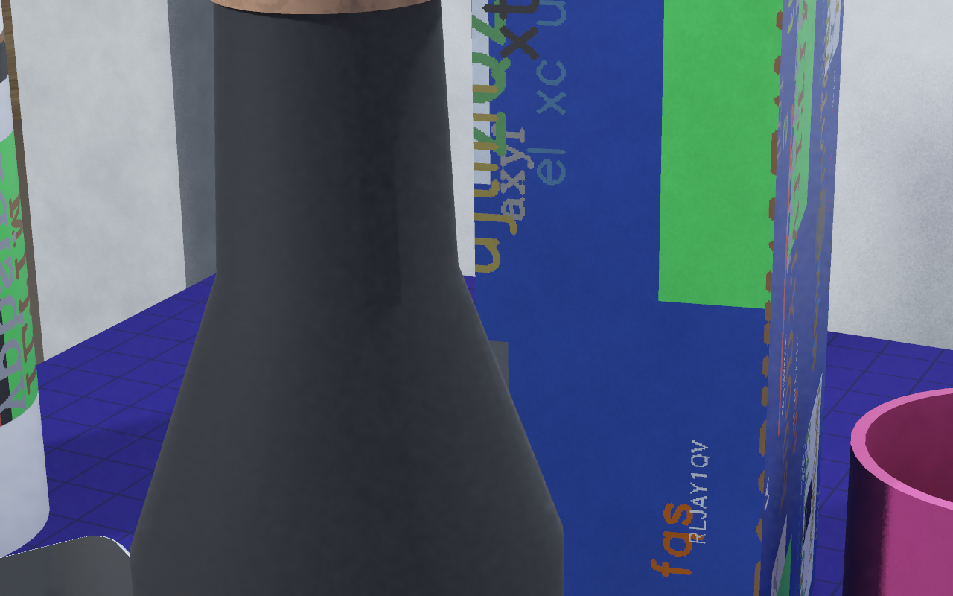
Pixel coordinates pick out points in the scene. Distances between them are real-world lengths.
[request] Calculate the distance from point 410,506 to point 205,313. No need to be exact. Reply in plain English.
[reply] The Euclidean distance from point 410,506 to point 205,313 measures 39 millimetres.
[request] In this picture, how far from the camera is point 291,180? No need to be exact. Reply in plain English.
[reply] Judging by eye, point 291,180 is 236 millimetres from the camera.
[request] What's the depth to point 20,263? No need to be exact. Reply in plain English.
[reply] The depth of point 20,263 is 559 millimetres.
[request] Which sits closer to the camera, point 410,506 or point 811,66, in this frame? Reply in plain English.
[reply] Between point 410,506 and point 811,66, the lens is nearest to point 410,506.
[request] quick q: point 205,313 under 110 millimetres from the cam?
[reply] no
[request] Please compare point 578,591 and point 824,517 and say which is nearer to the camera. Reply in plain English.
[reply] Between point 578,591 and point 824,517, the one more in the foreground is point 578,591.
